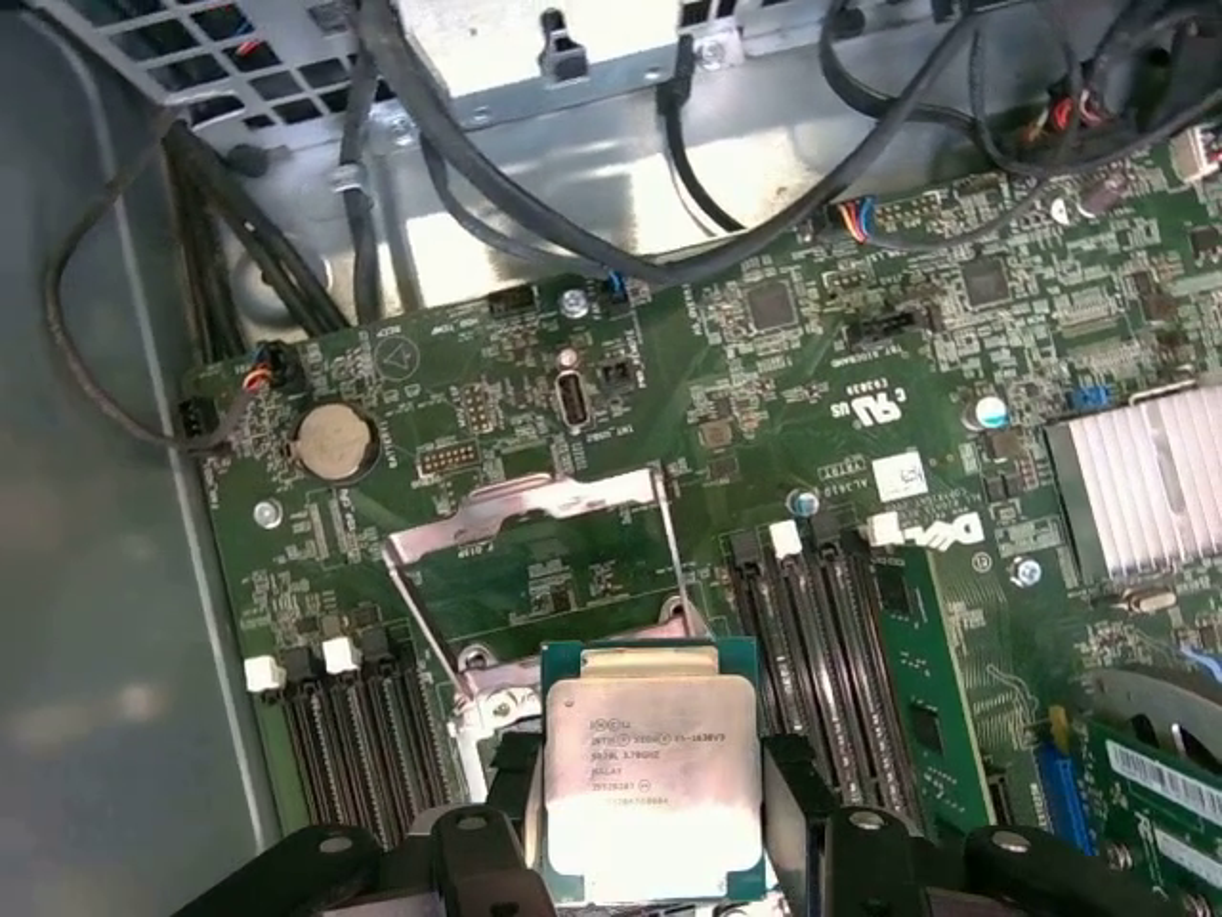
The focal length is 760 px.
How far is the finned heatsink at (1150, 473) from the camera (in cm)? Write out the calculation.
True size ≈ 4.2 cm
Endpoints: (1133, 405), (1173, 566)
Apparent size = sqrt((1173 - 1133)^2 + (566 - 405)^2) = 166 px
Distance = focal length * true size / apparent size = 760 * 4.2 / 166 = 19.2 cm
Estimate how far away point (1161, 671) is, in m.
0.160
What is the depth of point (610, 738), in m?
0.152
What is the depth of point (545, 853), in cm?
14.9
